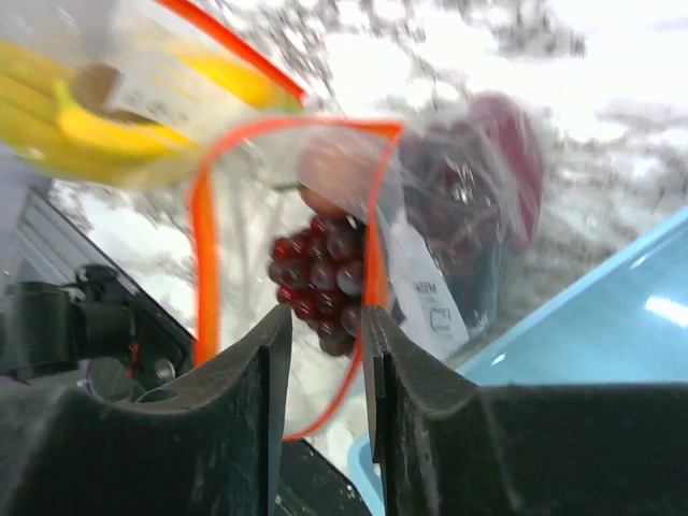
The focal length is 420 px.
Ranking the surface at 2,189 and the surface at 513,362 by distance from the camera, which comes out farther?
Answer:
surface at 2,189
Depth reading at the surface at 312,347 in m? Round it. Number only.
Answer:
0.38
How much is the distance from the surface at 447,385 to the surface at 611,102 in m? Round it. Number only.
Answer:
0.29
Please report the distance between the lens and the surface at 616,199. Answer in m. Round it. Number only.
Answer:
0.28
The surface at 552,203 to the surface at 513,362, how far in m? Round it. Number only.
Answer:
0.11
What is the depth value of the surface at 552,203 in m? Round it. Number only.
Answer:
0.29
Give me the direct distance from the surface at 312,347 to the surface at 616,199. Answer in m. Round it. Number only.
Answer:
0.26
